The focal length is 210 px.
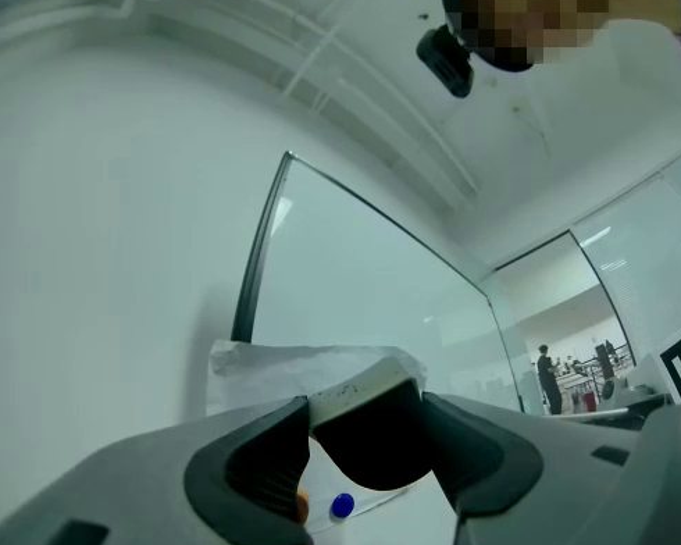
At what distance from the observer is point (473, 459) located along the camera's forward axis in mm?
53

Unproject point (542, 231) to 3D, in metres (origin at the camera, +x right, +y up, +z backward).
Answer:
(2.100, 0.491, -1.637)

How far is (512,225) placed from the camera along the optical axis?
1944mm

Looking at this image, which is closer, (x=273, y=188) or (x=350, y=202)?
(x=273, y=188)

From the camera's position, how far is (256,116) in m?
1.120

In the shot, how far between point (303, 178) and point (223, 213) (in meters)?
0.375

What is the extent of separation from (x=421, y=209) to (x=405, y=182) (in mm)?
447

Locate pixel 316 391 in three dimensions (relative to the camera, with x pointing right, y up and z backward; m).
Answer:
(-0.029, -0.131, -0.210)

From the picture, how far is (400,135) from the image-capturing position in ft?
6.194

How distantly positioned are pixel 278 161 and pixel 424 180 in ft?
7.107

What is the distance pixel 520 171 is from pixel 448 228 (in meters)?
1.231

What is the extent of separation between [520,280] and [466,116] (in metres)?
1.989

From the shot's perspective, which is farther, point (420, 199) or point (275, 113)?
point (420, 199)

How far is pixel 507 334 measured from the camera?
3.504 feet

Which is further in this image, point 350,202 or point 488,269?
point 488,269

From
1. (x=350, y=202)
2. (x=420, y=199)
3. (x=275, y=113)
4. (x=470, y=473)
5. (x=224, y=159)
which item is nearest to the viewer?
(x=470, y=473)

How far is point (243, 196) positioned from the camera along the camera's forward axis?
2.435 ft

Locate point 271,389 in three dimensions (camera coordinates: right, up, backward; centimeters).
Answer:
(-7.1, -11.6, -18.7)

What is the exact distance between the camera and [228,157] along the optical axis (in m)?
0.793

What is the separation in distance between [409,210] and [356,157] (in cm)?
69.9

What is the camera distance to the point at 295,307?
264mm

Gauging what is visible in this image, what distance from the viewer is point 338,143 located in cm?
171.4

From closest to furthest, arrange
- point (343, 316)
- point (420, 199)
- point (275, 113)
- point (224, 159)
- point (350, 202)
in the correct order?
point (343, 316)
point (350, 202)
point (224, 159)
point (275, 113)
point (420, 199)
